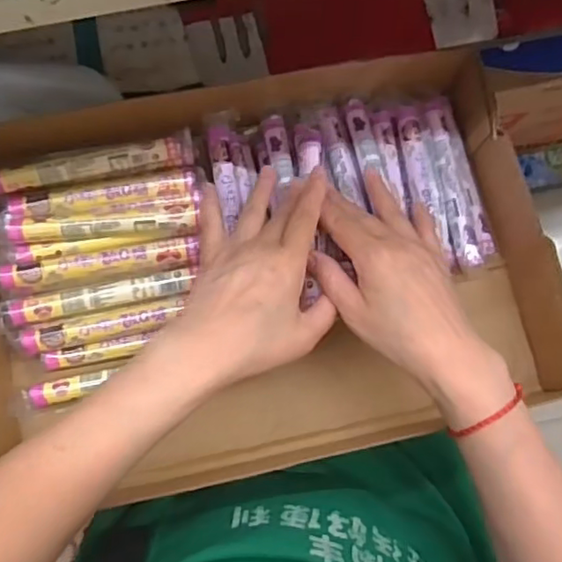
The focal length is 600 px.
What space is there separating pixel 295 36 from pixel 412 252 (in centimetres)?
32.1

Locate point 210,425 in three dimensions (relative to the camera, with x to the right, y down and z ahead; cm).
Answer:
(-5.4, 11.0, 45.1)

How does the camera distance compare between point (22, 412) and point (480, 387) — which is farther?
point (22, 412)

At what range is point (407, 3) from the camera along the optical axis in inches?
24.30

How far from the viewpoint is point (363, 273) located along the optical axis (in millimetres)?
391

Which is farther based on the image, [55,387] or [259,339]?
[55,387]

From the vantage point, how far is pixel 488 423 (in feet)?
1.168

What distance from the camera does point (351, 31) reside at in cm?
61.5

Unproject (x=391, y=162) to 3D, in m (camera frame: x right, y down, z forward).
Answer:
(0.088, -0.095, 0.489)

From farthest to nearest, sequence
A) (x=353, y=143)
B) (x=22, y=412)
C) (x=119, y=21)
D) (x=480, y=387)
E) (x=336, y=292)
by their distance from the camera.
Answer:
(x=119, y=21), (x=353, y=143), (x=22, y=412), (x=336, y=292), (x=480, y=387)

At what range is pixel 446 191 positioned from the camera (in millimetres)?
495

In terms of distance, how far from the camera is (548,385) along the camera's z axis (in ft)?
1.560

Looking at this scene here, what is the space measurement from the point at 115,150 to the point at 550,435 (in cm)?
101.0

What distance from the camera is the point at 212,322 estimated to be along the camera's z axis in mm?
355

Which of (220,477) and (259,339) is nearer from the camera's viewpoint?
(259,339)

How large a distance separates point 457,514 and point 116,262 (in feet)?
1.068

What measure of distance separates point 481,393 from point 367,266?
10.3cm

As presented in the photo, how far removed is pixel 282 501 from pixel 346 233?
189 millimetres

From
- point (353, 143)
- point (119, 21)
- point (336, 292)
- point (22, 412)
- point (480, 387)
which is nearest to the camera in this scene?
point (480, 387)

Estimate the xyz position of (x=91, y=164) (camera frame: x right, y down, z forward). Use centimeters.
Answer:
(-14.3, -8.8, 45.0)

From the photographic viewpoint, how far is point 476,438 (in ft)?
1.182

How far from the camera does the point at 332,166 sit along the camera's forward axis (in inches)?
18.99

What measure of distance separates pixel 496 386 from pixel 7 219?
36.0cm
